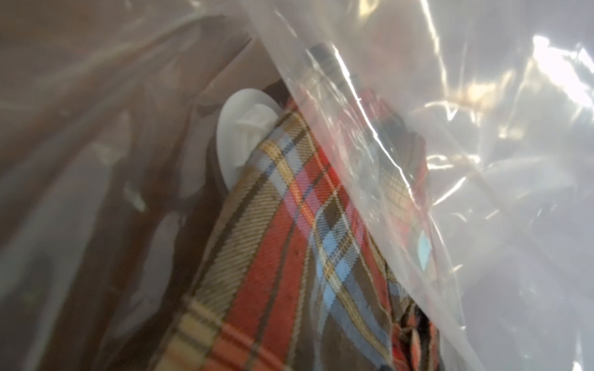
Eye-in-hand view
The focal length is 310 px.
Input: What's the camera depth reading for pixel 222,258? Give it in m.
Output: 0.071 m
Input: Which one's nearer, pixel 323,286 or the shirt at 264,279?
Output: the shirt at 264,279
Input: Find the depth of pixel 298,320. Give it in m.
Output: 0.081 m
